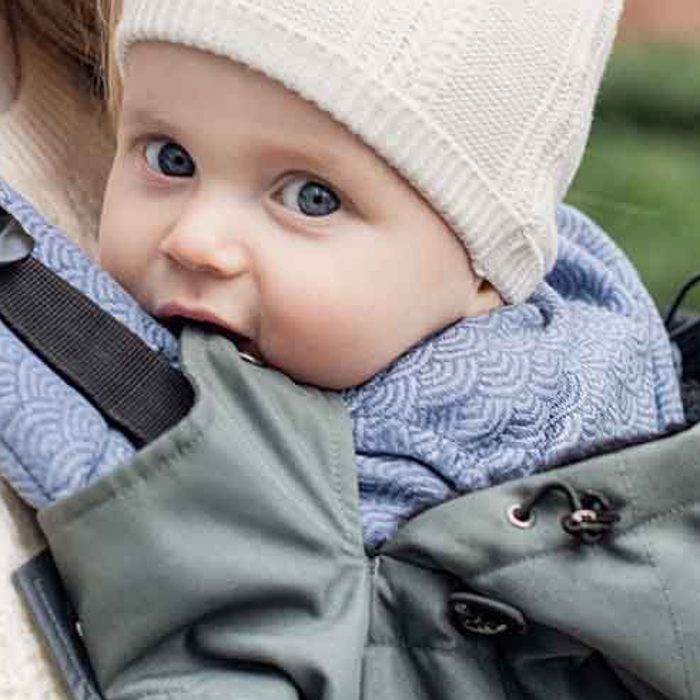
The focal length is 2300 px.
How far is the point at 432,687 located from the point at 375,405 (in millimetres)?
216

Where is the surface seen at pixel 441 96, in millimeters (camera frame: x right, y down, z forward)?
(70, -195, 1763)

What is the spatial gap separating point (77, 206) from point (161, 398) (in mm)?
435

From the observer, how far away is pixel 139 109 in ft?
5.90

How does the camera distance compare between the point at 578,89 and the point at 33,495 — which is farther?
the point at 578,89

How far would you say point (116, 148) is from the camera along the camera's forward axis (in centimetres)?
209

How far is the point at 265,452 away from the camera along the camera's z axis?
1614 mm

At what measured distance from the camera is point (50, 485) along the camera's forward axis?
1549 millimetres

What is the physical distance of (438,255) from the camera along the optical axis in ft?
5.86

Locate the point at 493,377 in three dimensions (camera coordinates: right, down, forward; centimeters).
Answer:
(11, 2, 175)

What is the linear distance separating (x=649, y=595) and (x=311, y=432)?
0.87 ft

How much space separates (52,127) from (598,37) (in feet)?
1.66

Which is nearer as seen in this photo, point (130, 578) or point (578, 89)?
point (130, 578)

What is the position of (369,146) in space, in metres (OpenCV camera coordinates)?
(0.02, -0.15, 1.74)

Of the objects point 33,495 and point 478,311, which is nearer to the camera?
point 33,495

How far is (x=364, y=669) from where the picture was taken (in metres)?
1.63

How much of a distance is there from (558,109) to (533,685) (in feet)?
1.56

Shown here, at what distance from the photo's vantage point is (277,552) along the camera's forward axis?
1.58 m

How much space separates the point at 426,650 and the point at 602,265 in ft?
1.71

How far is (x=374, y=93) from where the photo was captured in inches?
67.7

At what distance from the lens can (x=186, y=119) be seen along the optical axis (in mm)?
1762
